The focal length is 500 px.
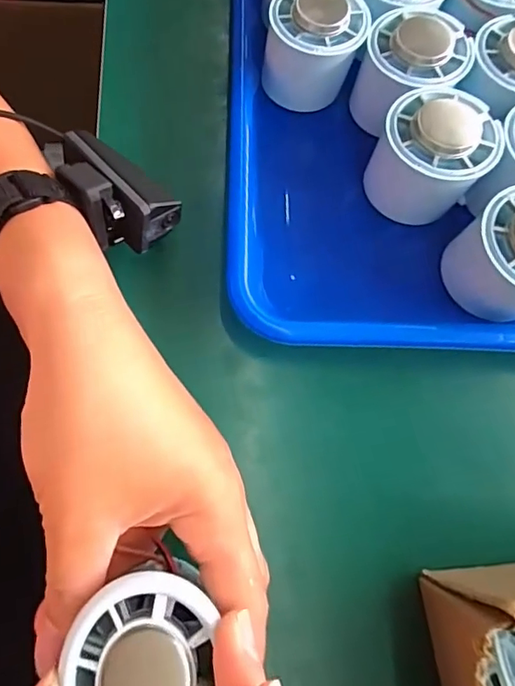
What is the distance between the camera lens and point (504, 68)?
254 mm

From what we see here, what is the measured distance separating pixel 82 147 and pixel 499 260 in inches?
7.97

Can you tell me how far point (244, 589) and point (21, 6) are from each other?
2.534 feet

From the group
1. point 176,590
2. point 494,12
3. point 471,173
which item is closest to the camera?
point 176,590

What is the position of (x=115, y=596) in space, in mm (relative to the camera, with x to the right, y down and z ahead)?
(-50, 84, 188)

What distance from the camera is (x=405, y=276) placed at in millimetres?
283

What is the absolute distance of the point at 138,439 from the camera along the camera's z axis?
178mm

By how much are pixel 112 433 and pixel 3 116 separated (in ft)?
0.596

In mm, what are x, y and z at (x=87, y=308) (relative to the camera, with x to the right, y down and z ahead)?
(-64, -14, 181)

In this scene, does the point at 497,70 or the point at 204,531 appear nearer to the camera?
the point at 204,531

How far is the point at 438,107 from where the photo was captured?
238mm

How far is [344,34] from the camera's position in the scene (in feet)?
0.820

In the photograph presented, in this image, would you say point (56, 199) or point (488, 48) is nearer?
point (56, 199)

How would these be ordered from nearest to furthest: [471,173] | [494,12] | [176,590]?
[176,590] < [471,173] < [494,12]

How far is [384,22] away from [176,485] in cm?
25.3

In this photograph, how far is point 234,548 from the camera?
19.3cm

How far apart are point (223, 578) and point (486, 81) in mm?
261

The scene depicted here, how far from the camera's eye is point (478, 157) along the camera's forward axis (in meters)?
0.242

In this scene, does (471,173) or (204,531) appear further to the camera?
(471,173)

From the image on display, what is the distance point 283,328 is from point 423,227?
0.355ft

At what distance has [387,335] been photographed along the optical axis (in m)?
0.246

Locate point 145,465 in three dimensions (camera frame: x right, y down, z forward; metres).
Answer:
(-0.040, 0.040, 0.179)

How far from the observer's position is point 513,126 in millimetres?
246
